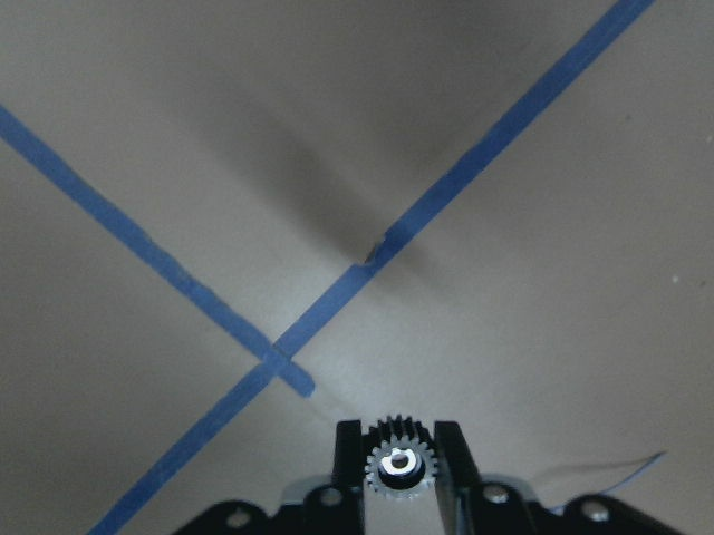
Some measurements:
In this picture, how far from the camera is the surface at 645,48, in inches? Approx. 7.9 in
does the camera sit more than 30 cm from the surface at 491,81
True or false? False
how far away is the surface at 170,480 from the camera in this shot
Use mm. Approx. 234 mm
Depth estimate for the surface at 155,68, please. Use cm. Approx. 19.1 cm
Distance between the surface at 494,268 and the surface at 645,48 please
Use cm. Approx. 10.2 cm
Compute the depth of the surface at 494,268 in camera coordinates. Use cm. Approx. 21.8 cm
